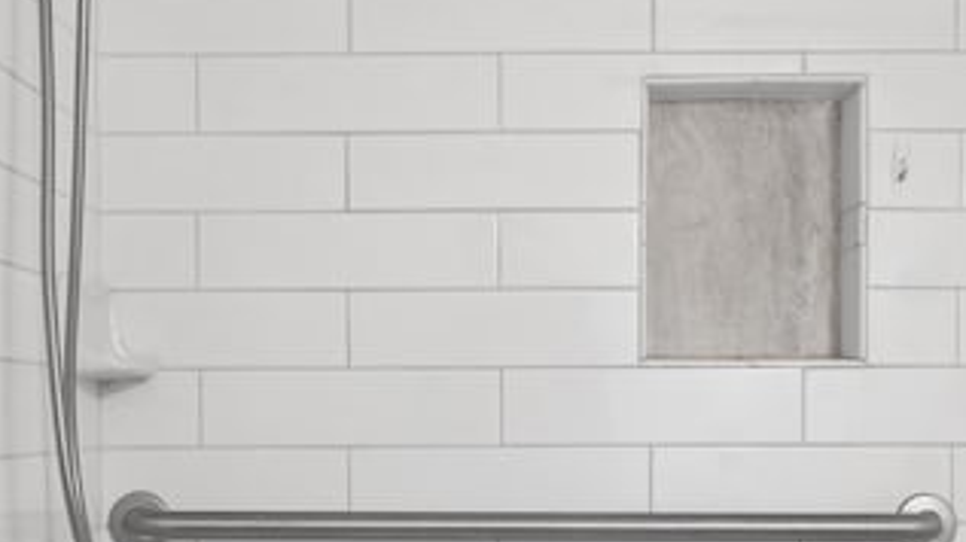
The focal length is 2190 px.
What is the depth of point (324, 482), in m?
2.67
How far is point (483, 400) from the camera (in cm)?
265.9
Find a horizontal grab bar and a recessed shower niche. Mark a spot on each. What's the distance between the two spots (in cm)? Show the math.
Horizontal grab bar: at (540, 528), depth ≈ 257.9 cm
Recessed shower niche: at (754, 220), depth ≈ 273.2 cm
Gap across the image ≈ 46.3 cm
Depth gap = 273.2 - 257.9 = 15.3 cm
Distance = √(gap across the image² + depth gap²) = √(46.3² + 15.3²) = 48.8 cm
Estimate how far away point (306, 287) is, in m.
2.66
